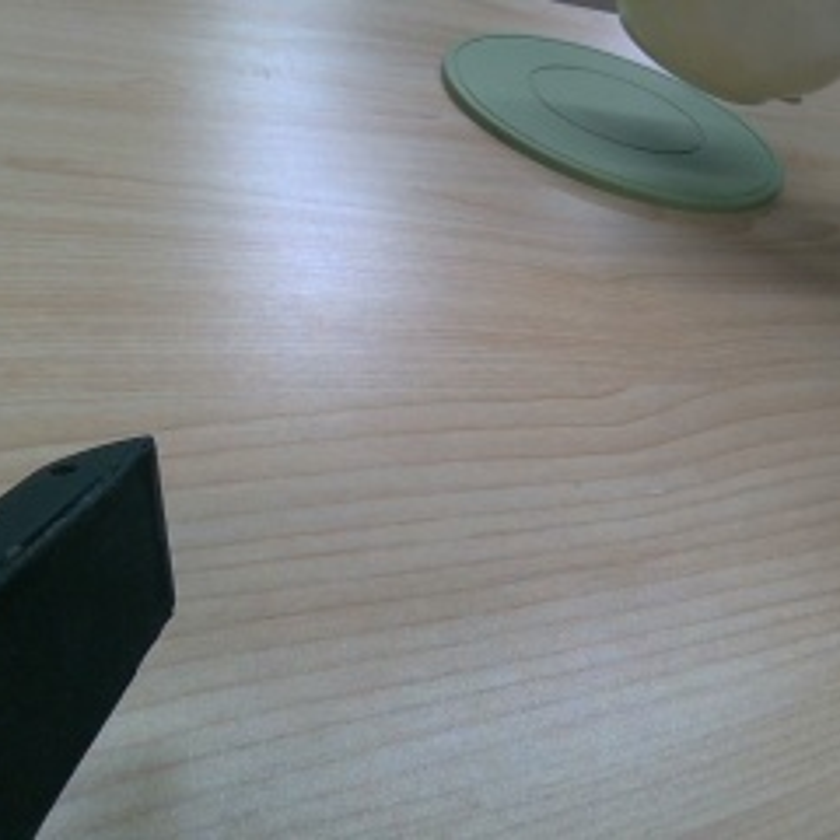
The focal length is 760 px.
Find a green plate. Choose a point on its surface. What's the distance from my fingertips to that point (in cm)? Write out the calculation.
Where the fingertips would meet: pixel (537, 470), depth: about 11.4 cm
Green plate: pixel (610, 120), depth: about 32.6 cm
Forward = object depth - fingertip depth = 32.6 - 11.4 = 21.2 cm
Right of the fingertips: about 5.0 cm
Down from the fingertips: about -13.6 cm
Distance = sqrt(forward^2 + right^2 + down^2) = sqrt(21.2^2 + 5.0^2 + (-13.6)^2) = 25.7 cm
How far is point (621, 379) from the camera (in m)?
0.20
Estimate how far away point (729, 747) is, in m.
0.14
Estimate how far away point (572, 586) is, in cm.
15.2
